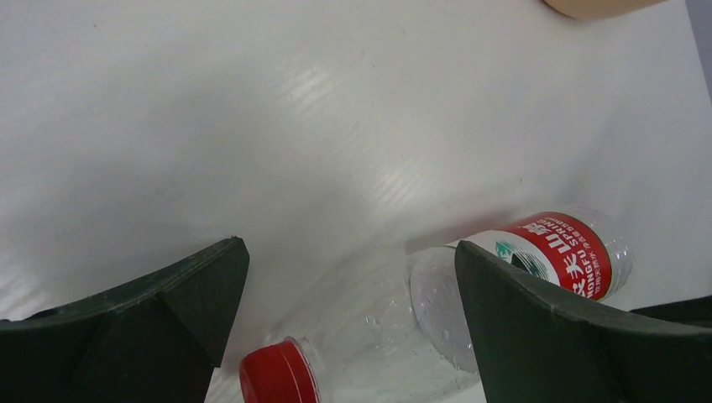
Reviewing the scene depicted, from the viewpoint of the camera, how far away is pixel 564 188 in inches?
11.45

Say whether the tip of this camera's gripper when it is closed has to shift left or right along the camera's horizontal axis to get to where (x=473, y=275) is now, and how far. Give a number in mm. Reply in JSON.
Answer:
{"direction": "right", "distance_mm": 43}

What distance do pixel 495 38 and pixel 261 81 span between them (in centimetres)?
17.2

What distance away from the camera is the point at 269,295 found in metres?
0.162

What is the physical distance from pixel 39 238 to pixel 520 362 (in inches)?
5.98

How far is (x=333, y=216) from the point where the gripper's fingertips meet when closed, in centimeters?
3.4

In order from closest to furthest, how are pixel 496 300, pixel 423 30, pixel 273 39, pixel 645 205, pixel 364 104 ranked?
pixel 496 300, pixel 273 39, pixel 364 104, pixel 423 30, pixel 645 205

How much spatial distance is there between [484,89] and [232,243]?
0.623ft

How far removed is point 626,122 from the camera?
35.1 centimetres

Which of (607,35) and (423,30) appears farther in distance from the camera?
(607,35)

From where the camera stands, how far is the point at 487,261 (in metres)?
0.113

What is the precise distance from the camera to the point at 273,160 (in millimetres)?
163

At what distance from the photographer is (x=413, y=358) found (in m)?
0.205

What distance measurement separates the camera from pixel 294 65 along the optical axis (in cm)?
16.9

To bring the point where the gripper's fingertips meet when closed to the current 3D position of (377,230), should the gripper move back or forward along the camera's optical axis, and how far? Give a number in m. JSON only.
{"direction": "forward", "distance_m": 0.044}

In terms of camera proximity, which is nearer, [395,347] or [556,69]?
[395,347]

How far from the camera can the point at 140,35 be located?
5.36 inches

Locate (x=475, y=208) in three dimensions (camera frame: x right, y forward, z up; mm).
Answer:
(74, 235, -2)

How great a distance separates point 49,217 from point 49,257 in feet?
0.045

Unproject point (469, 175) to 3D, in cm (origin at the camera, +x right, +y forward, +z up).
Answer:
(6.9, 23.2, 1.9)

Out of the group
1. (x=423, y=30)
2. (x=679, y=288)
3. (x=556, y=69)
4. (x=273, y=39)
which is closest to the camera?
(x=273, y=39)

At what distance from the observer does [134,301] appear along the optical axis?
8.2 centimetres

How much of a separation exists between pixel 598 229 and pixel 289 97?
7.28 inches

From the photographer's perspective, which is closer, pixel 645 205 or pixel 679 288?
pixel 645 205

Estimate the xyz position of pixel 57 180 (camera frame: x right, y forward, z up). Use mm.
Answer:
(-103, 123, 9)

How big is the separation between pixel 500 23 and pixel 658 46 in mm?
273

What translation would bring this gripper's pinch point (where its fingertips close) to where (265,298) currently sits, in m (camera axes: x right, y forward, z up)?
(-0.037, 0.012, -0.025)
